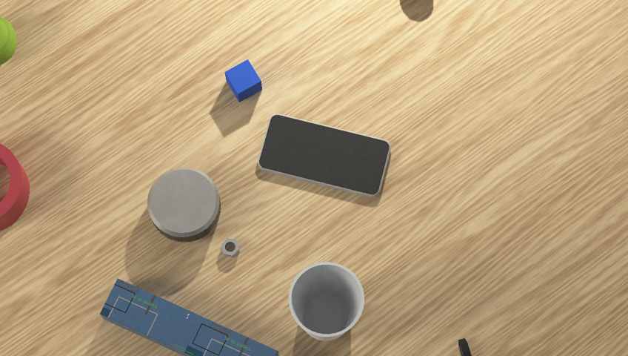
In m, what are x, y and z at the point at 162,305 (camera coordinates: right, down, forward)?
(-0.174, 0.146, 1.647)

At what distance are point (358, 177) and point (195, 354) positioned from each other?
28.8 centimetres

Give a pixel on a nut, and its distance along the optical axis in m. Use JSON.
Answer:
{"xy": [226, 244], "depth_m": 1.697}

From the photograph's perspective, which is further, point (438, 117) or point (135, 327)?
point (438, 117)

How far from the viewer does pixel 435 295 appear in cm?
168.8

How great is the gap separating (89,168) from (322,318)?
13.18 inches

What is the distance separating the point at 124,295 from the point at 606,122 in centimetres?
61.5

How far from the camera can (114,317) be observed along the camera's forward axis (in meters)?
1.643

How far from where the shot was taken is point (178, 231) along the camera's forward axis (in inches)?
65.85

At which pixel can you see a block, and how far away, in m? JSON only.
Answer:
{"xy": [243, 81], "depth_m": 1.726}

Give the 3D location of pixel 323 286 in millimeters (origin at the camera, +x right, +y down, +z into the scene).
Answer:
(11, 125, 1662)

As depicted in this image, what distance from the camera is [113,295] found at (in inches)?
64.95

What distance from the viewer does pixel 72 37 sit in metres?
1.776

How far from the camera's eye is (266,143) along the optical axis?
1730mm

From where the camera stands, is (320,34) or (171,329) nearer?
(171,329)

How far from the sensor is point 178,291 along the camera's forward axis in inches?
66.48

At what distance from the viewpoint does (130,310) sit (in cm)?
164.5

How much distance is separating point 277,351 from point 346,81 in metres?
0.350
